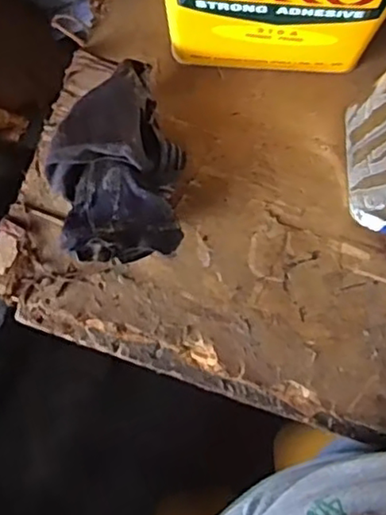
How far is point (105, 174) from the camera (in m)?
0.439
